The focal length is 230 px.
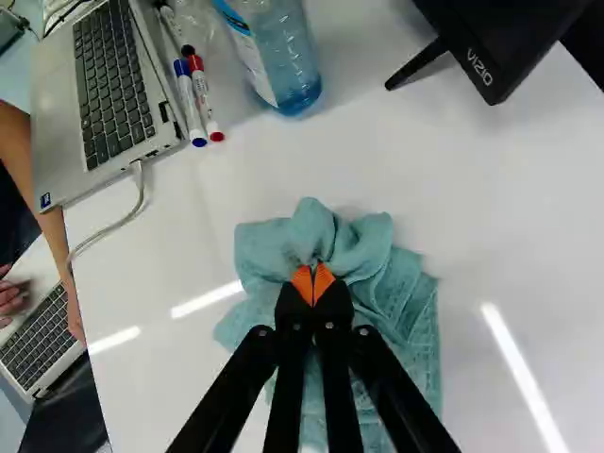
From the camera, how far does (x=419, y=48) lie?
235 mm

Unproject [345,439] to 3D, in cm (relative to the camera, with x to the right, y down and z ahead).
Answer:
(1.2, 7.2, 7.8)

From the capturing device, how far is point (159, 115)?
0.26 meters

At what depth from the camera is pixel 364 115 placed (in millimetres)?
234

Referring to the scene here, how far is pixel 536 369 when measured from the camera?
0.17 m

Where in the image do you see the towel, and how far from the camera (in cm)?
(401, 307), 19.0 cm

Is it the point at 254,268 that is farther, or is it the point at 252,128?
the point at 252,128

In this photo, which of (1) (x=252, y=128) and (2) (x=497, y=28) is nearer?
(2) (x=497, y=28)

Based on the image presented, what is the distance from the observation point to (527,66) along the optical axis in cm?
13.5

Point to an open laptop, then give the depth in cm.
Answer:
(104,90), 28.6 cm

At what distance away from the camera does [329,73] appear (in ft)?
0.82

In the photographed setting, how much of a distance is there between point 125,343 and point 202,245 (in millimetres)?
133

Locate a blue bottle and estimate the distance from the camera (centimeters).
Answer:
[279, 57], 17.9 centimeters

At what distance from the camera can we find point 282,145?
24.5 centimetres

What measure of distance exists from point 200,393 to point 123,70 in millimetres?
400

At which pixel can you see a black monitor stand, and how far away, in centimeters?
(418, 63), 21.0 centimeters

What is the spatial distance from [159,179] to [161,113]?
0.08 meters

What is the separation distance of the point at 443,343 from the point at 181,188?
305mm

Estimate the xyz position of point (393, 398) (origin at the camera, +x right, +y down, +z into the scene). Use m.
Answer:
(0.034, 0.068, 0.092)

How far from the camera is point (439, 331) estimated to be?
0.614 ft

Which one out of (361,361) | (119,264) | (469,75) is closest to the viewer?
(361,361)
